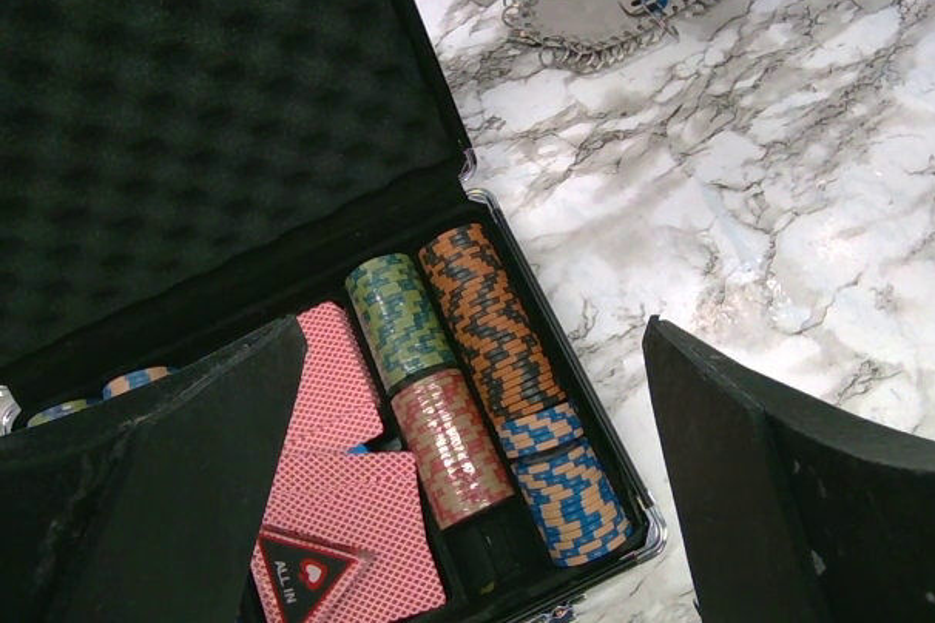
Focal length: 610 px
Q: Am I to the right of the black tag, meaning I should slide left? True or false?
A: true
